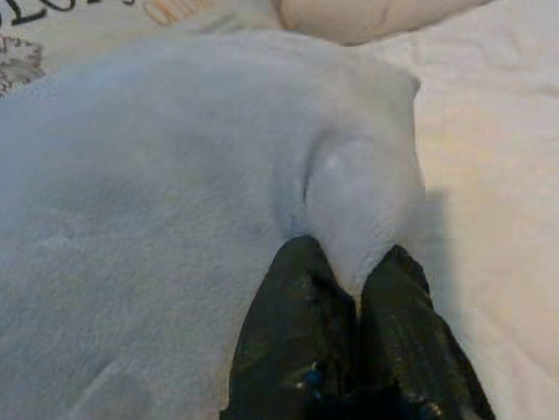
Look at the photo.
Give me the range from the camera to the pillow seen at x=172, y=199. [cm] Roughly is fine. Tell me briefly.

11 cm.

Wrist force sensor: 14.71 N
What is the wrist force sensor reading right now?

The wrist force sensor reads 14.71 N.

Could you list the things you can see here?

I can see a soft grey-blue pillow, a pale cloth surface, part of a light item with lettering, a beige item at the top, and two dark gripper fingers.

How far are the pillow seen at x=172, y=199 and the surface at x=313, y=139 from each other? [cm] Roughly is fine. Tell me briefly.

roughly 4 cm

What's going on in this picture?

Two dark gripper fingers are at a corner of a plush grey-blue pillow lying on a pale cloth surface, with other light-coloured soft things behind it.

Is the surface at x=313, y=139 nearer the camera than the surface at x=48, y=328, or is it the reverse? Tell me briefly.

That's the surface at x=48, y=328.

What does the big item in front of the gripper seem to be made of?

It seems to be made of a soft, plush fabric.

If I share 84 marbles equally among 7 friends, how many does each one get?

Each friend gets 12 marbles.

